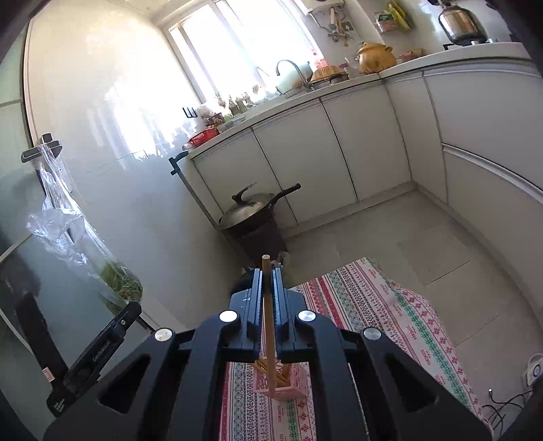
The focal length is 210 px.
Q: Is it the case that the spot at [400, 212] lies farther from the camera than the holder at [295, 383]?
A: yes
Q: How much further away from here is the spot at [296, 250] than the spot at [192, 191]? Measure in mm. Roughly is fine. Spell it out.
A: three hundred seventy-nine millimetres
Q: What is the direct line distance between the spot at [296, 250] and the holder at [295, 383]? Measure in mm. Roughly is fine. Spell it out.
A: nine hundred fifty-six millimetres
Q: Depth-wise, which is further back, the spot at [243, 266] or the spot at [229, 395]?
A: the spot at [243, 266]
Q: please estimate depth for the spot at [171, 94]
Measure in mm. Roughly is fine. Spell it out.
A: one thousand one hundred fourteen millimetres
